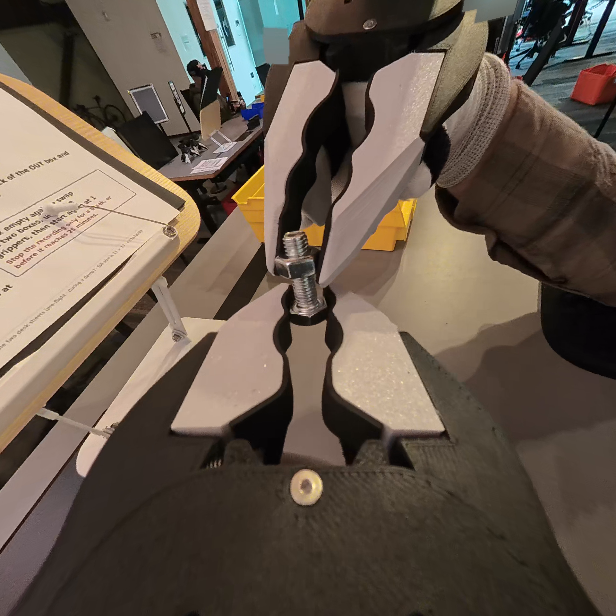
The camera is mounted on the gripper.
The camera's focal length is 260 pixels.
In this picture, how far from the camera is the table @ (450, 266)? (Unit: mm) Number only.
384
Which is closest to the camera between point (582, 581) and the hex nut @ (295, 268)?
hex nut @ (295, 268)
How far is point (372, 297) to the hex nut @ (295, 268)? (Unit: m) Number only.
0.297
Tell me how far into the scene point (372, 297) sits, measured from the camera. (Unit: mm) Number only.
377
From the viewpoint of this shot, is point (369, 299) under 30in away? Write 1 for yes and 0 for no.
1
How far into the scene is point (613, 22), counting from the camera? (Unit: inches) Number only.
173.5
